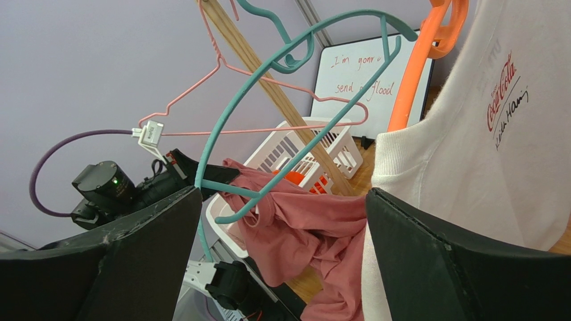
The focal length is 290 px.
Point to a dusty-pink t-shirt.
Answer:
(301, 234)

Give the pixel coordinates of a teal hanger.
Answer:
(268,67)

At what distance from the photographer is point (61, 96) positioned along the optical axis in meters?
0.662

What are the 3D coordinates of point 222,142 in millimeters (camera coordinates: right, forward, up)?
(-187, 907, 52)

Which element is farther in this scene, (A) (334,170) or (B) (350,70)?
(B) (350,70)

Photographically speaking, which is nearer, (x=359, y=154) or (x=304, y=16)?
(x=359, y=154)

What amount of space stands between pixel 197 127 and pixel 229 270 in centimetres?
43.2

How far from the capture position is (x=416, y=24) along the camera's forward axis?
73.7 cm

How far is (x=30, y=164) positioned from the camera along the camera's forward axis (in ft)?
2.151

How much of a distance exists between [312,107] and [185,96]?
442 millimetres

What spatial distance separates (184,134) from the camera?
821 mm

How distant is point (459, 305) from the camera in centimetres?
6.9

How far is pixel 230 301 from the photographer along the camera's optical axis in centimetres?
59.5

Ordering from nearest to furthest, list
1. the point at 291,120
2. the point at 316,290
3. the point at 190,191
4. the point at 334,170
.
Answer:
the point at 190,191, the point at 291,120, the point at 334,170, the point at 316,290

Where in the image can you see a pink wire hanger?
(221, 73)

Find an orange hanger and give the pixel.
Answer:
(415, 73)

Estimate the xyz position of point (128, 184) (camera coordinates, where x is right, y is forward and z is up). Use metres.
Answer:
(-0.227, 0.425, -0.038)

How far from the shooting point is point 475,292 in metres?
0.063

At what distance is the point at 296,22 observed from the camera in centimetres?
96.2

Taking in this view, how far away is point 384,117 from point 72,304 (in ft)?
2.665

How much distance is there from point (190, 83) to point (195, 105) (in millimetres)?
63
